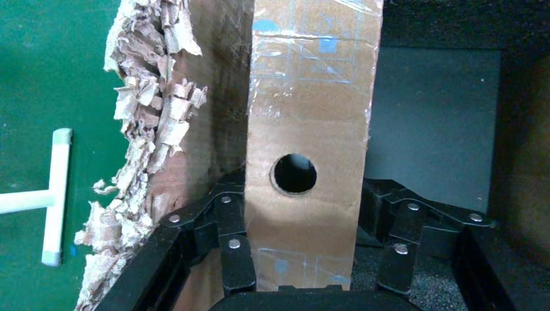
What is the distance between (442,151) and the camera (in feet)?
0.925

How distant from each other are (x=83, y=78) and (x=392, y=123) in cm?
35.4

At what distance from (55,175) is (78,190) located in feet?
0.106

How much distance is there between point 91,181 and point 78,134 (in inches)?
2.32

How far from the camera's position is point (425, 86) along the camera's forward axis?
280 millimetres

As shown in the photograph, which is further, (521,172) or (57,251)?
(57,251)

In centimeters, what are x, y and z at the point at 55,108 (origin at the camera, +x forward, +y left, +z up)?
(34.1, 26.9, 6.2)

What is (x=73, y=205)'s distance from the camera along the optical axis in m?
0.348

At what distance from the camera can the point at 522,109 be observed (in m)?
0.256

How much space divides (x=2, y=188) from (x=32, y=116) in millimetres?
107

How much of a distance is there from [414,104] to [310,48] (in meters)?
0.209

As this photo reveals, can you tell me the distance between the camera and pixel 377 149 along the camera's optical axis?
294 millimetres

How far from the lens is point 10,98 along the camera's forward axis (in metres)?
0.351

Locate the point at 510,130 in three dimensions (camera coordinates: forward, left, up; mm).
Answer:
(264, -222, 27)

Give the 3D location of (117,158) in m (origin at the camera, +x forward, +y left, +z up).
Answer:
(0.331, 0.186, 0.001)

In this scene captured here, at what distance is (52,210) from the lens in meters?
0.349

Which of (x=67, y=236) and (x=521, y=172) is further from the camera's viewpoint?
(x=67, y=236)

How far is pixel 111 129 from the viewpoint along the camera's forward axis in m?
0.330

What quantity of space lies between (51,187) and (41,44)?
0.174 m

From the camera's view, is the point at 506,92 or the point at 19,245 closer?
the point at 506,92

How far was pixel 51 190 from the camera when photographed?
344 mm
